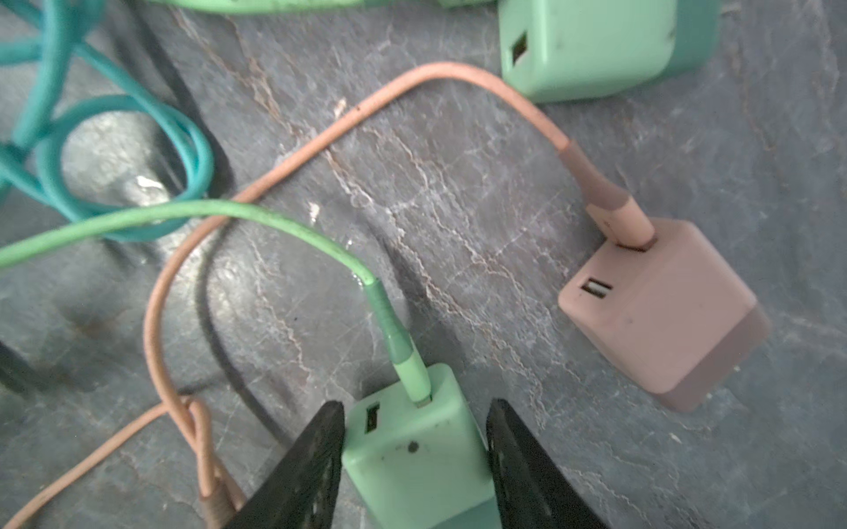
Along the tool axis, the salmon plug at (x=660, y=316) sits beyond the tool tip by 1.0cm.
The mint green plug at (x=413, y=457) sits 1.6cm from the gripper's fingertips.
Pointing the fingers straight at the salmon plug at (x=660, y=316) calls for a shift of 7.2cm to the right and 3.3cm up.
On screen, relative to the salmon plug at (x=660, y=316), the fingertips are lower.
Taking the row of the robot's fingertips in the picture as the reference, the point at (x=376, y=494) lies below it.
